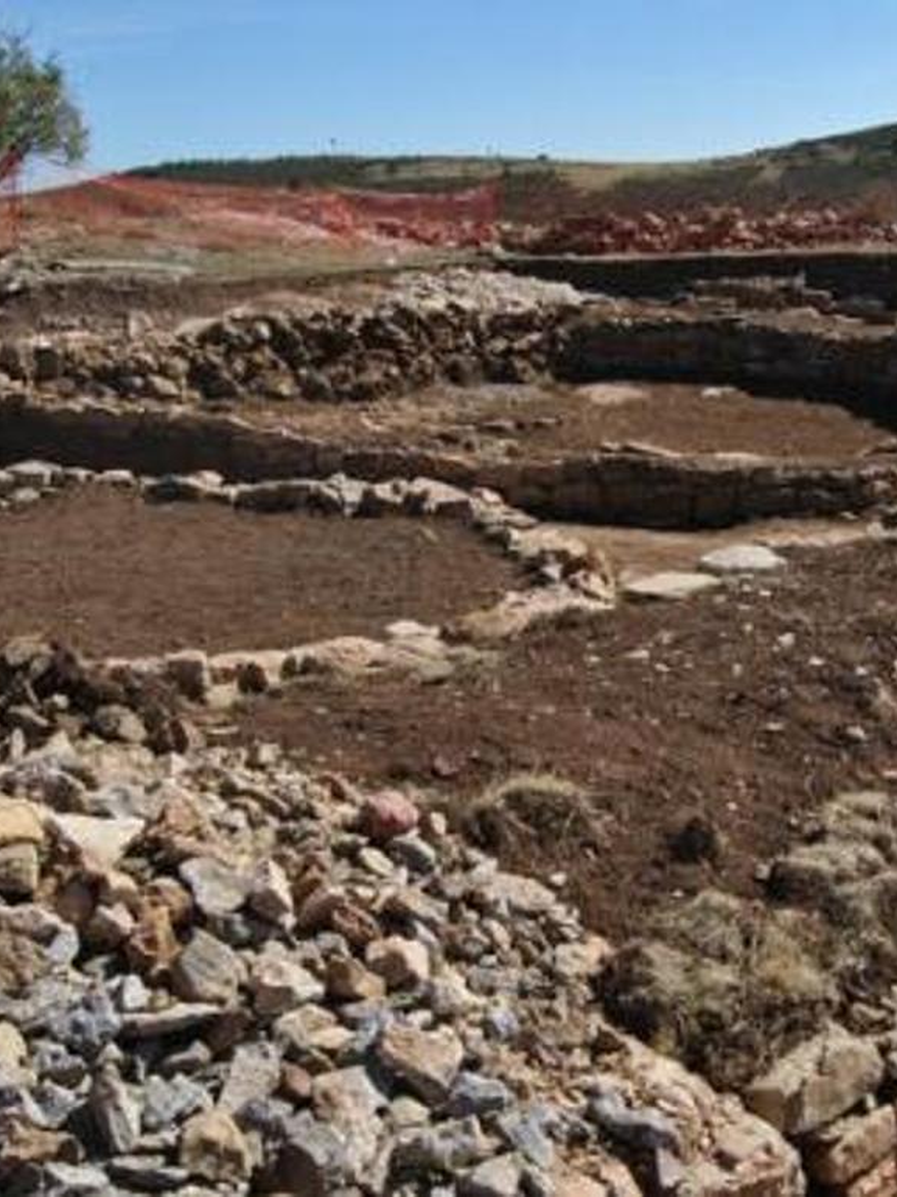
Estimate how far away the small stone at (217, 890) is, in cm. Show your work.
Opposite edges: (180, 881), (247, 881)
Actual size ≈ 15.7 cm
Size in the image = 247 - 180 = 67 px
Focal length ≈ 1960 px
Distance from the camera = focal length × actual size / size in the image = 1960 × 15.7 / 67 = 459.3 cm
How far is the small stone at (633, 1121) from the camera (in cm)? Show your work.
Opposite edges: (586, 1108), (680, 1141)
Actual size ≈ 21.9 cm
Size in the image = √((680 - 586)² + (1141 - 1108)²) = 100 px
Distance from the camera = focal length × actual size / size in the image = 1960 × 21.9 / 100 = 429.2 cm
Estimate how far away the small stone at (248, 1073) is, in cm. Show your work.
Opposite edges: (242, 1045), (242, 1111)
Actual size ≈ 13.8 cm
Size in the image = 1111 - 1045 = 66 px
Distance from the camera = focal length × actual size / size in the image = 1960 × 13.8 / 66 = 409.8 cm
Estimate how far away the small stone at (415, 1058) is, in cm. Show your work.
Opposite edges: (376, 1055), (465, 1055)
Actual size ≈ 19.3 cm
Size in the image = 465 - 376 = 89 px
Distance from the camera = focal length × actual size / size in the image = 1960 × 19.3 / 89 = 425.0 cm
